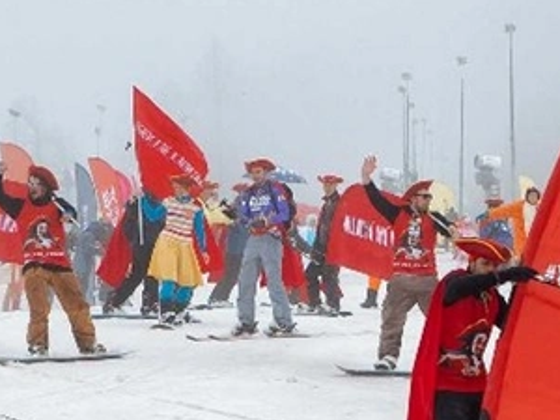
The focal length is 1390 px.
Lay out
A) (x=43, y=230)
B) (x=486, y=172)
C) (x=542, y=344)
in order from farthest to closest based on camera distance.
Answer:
(x=486, y=172)
(x=43, y=230)
(x=542, y=344)

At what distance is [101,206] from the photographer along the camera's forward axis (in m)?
27.4

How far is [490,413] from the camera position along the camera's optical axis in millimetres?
6653

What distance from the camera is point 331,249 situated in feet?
54.2

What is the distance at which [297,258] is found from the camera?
58.4 feet

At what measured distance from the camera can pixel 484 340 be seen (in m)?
7.20

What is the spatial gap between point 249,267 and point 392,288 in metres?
2.43

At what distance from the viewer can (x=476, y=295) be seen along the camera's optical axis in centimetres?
707

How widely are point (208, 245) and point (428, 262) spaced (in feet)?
19.7

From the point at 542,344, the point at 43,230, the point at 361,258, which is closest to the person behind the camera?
the point at 542,344

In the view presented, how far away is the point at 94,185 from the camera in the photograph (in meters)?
28.5

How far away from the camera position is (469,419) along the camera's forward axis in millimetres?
7054

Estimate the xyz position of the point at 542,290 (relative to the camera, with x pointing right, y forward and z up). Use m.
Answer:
(1.26, 6.63, -0.38)

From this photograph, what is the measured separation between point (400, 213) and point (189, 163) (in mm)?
4730

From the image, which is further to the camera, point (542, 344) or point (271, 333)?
point (271, 333)

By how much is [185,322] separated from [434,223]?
509 cm

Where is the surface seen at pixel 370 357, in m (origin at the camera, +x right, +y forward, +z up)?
(0.96, 14.70, -1.56)

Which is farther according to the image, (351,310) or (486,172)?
(486,172)

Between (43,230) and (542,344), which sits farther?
(43,230)

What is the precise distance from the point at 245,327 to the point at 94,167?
12897mm

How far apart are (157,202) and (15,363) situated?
12.1ft

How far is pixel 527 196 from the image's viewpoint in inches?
782

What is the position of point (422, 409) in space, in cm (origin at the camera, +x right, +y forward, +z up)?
(74, 713, -103)
